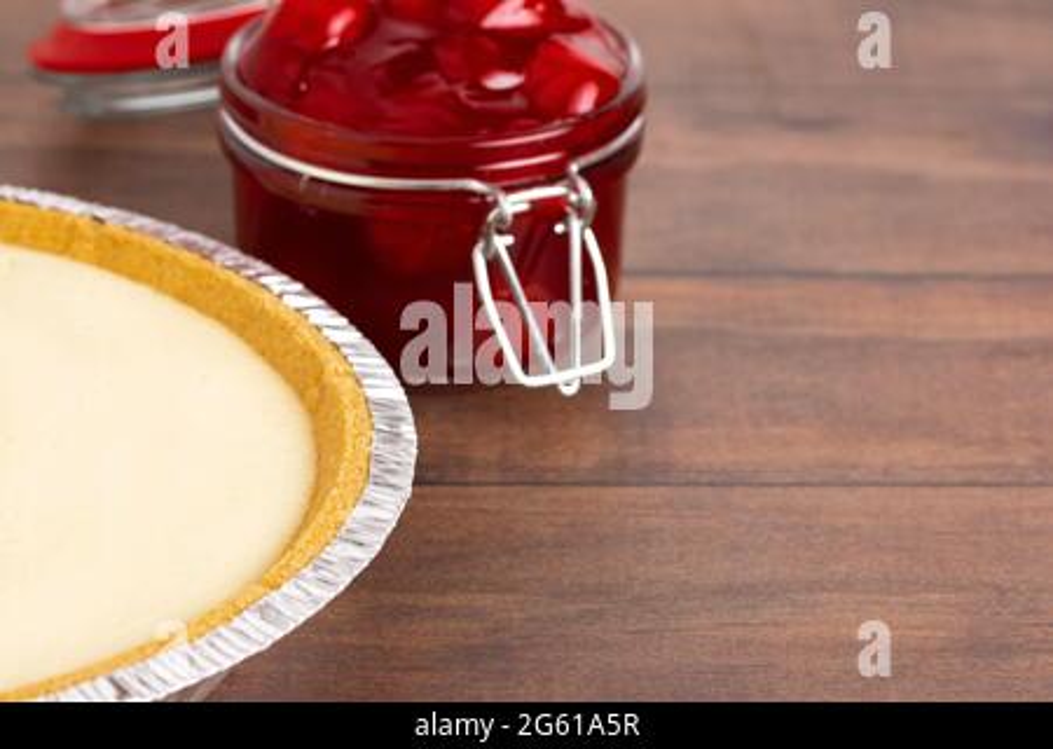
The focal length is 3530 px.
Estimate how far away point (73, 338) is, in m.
0.73
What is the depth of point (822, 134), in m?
0.91
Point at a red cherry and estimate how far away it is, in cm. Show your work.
Pixel: (574, 76)
Edge pixels: (527, 94), (616, 55)
Apparent size = √((616 − 527)² + (94 − 55)²) = 97 px
Actual size ≈ 2.1 cm
Depth = focal length × actual size / apparent size = 3530 × 2.1 / 97 = 76.4 cm
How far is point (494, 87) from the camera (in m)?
0.75
